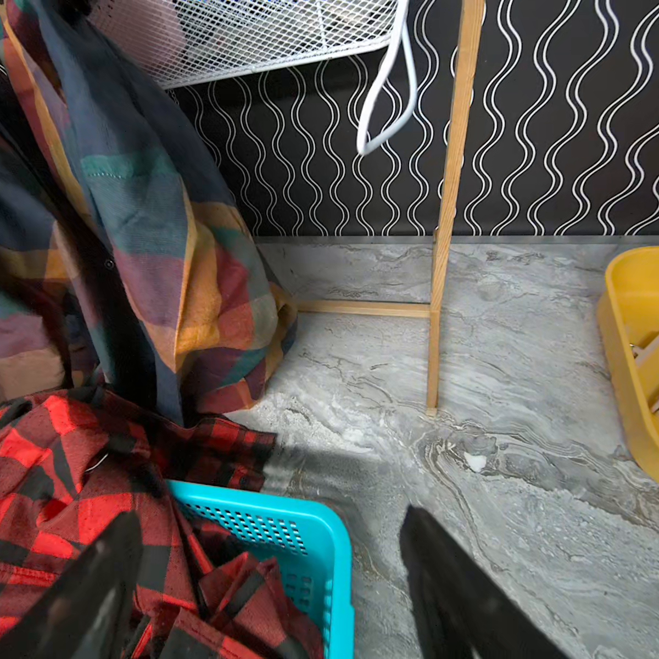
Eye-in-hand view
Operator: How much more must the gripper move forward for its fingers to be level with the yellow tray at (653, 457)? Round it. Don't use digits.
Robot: eighteen centimetres
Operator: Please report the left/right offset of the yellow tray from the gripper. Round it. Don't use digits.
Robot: right: thirty-three centimetres
